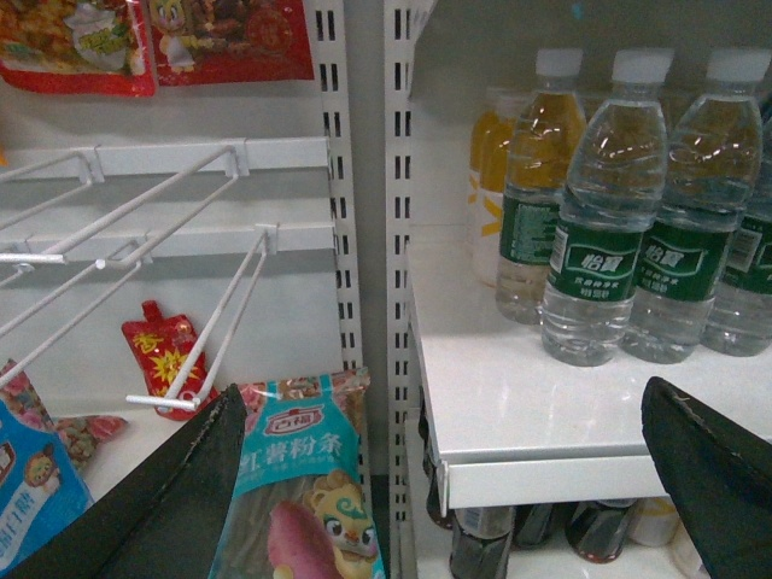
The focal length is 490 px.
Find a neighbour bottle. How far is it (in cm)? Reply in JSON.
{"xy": [615, 183], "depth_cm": 31.8}
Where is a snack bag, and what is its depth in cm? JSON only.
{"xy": [60, 45], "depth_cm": 43.5}
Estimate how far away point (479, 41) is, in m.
0.496
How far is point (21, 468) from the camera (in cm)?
39.6
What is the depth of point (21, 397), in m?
0.404
